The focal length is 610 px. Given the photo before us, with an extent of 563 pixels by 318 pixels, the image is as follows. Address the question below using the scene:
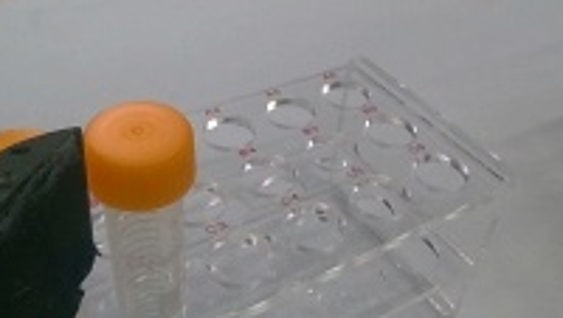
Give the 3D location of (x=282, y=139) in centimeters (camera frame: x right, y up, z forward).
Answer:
(0.0, 0.6, 19.9)

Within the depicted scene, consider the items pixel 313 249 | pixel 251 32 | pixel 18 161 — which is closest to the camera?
pixel 18 161

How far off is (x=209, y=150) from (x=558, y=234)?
0.560 ft

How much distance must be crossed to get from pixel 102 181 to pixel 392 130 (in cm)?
11.8

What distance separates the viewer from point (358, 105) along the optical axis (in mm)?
215

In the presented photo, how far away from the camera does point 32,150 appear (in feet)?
0.288

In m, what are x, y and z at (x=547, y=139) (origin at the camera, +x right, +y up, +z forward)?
(0.142, 0.011, 0.327)

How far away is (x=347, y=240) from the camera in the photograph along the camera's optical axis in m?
0.169

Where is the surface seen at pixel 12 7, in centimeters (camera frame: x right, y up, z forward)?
(-17.6, 10.0, 39.6)

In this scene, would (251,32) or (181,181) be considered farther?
(251,32)

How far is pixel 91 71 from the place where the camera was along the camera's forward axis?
345 millimetres

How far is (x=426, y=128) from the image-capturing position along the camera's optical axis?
20.7 centimetres

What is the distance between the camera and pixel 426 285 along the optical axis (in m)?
0.222

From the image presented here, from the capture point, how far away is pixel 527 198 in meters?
0.290

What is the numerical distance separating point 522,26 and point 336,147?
284 mm

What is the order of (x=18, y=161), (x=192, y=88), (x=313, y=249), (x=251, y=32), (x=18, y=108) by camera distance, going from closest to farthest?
(x=18, y=161), (x=313, y=249), (x=18, y=108), (x=192, y=88), (x=251, y=32)

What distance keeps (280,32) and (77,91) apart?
13.4 cm

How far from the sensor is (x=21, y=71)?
1.115 feet

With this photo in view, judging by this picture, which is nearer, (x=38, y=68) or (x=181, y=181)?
(x=181, y=181)

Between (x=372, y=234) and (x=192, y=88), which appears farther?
(x=192, y=88)

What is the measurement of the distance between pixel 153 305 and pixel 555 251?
0.195 meters

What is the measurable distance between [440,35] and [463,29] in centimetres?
2.0

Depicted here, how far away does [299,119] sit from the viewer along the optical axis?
20.8cm
